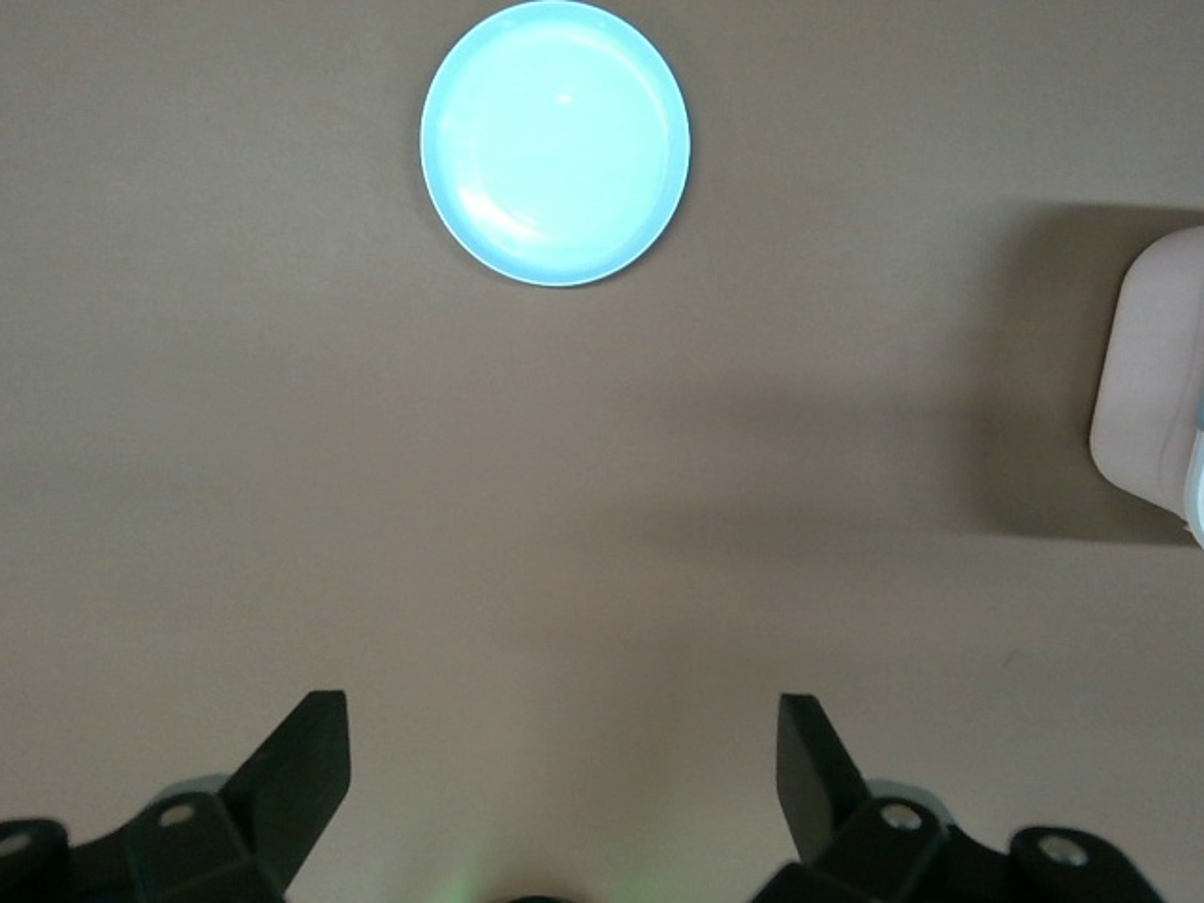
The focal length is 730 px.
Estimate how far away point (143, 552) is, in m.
0.58
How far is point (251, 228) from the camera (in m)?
0.52
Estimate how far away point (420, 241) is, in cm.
52.8
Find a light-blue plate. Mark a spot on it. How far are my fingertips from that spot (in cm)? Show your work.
Where the fingertips would meet: at (562, 735), depth ≈ 16.4 cm
Light-blue plate: at (555, 143), depth ≈ 51.1 cm
Forward = object depth − fingertip depth = 51.1 − 16.4 = 34.7 cm
Right of the fingertips ≈ -2.6 cm
Down from the fingertips ≈ -28.4 cm
Distance = √(forward² + right² + down²) = √(34.7² + (-2.6)² + (-28.4)²) = 44.9 cm
